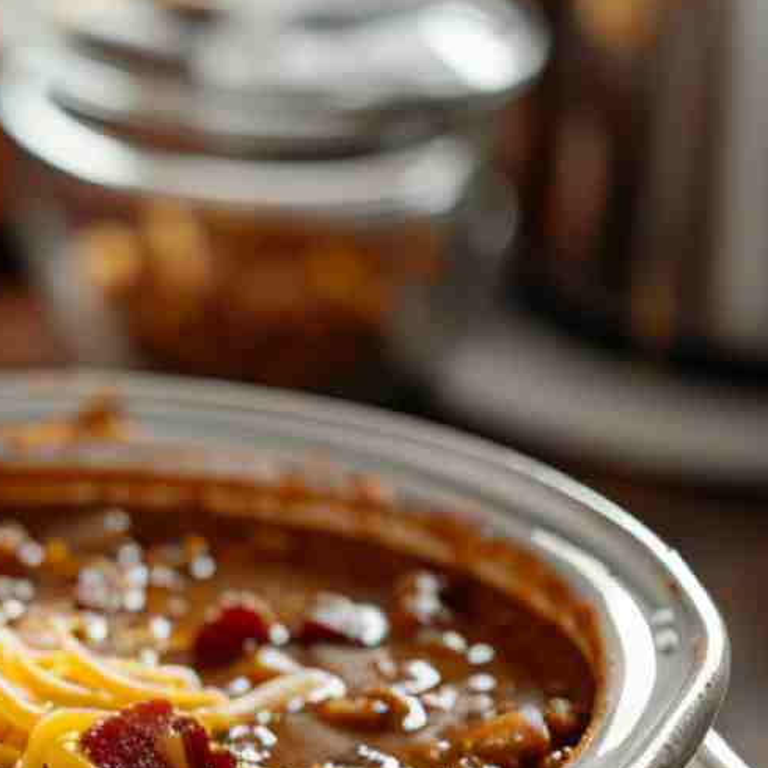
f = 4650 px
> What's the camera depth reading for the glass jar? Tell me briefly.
About 1019 millimetres.
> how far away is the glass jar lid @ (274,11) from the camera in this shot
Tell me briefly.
1035 millimetres or so.
